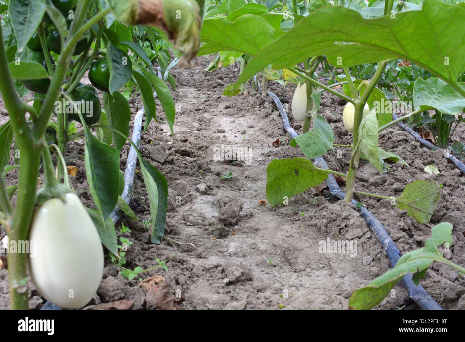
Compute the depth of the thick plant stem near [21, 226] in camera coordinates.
Roughly 735 millimeters.
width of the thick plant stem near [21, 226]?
I'd say 23 millimeters.
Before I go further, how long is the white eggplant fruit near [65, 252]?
Around 122 millimeters long.
